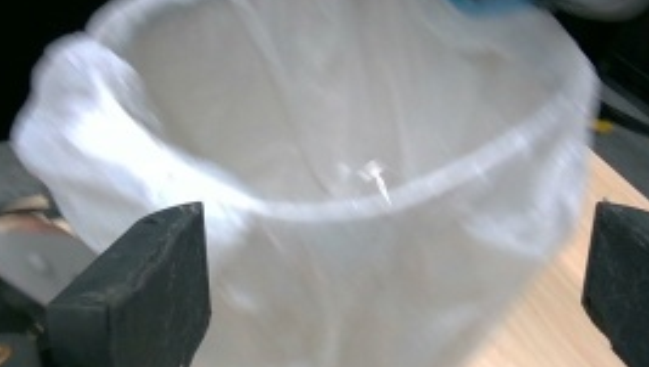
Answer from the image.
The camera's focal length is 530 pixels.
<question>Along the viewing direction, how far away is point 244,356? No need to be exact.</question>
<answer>8 in</answer>
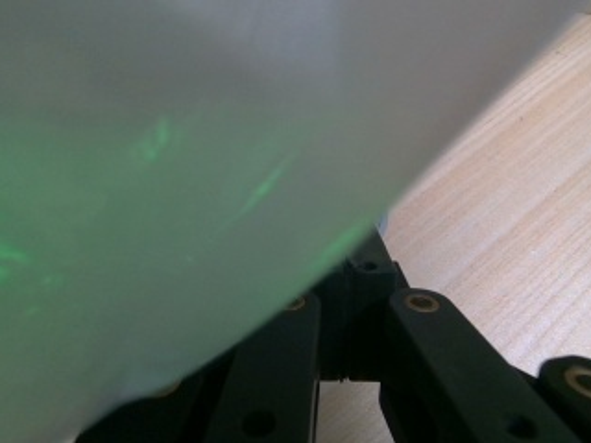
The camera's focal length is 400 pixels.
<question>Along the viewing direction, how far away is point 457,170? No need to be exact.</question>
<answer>5 in</answer>
